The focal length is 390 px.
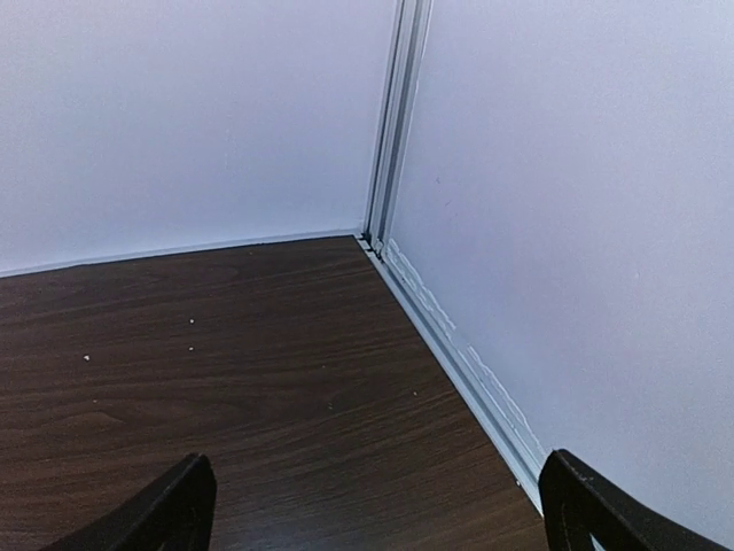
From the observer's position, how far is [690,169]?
0.576ft

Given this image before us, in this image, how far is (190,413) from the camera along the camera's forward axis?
27.4 cm

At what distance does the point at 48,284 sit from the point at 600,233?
567mm

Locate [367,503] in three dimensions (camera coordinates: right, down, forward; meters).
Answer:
(-0.003, 0.160, 0.239)

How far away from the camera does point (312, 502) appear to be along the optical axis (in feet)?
0.770

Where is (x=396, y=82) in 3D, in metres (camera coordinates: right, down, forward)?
(0.030, -0.238, 0.445)

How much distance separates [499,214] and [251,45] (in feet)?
1.058

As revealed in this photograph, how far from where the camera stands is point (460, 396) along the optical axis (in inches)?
13.02

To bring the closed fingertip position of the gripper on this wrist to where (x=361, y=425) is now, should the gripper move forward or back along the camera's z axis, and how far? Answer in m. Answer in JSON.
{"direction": "forward", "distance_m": 0.202}

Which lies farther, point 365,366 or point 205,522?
point 365,366

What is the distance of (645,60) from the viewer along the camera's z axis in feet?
0.611

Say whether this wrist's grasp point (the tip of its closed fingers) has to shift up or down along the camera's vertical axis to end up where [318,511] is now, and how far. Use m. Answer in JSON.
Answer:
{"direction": "down", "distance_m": 0.107}

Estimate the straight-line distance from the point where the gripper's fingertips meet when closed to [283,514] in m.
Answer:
0.180

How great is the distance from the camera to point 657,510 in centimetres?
19.4

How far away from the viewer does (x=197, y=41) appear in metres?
0.342

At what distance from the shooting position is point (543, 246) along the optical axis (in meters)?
0.303

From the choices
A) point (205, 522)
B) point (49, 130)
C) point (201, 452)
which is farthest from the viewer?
point (49, 130)

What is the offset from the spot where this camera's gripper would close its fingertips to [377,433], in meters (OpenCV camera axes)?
(0.003, 0.071, 0.198)

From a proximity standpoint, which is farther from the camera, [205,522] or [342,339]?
[342,339]

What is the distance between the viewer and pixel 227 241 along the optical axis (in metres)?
0.494

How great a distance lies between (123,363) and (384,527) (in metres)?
0.261

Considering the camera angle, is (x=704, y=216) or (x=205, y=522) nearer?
(x=205, y=522)

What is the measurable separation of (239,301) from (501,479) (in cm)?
30.3

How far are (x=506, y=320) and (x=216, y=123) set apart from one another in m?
0.381

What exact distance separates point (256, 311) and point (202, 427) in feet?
0.472

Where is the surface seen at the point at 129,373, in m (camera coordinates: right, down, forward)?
(-0.215, 0.089, 0.290)

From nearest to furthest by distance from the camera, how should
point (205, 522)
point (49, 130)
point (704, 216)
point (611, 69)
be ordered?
point (205, 522), point (704, 216), point (611, 69), point (49, 130)
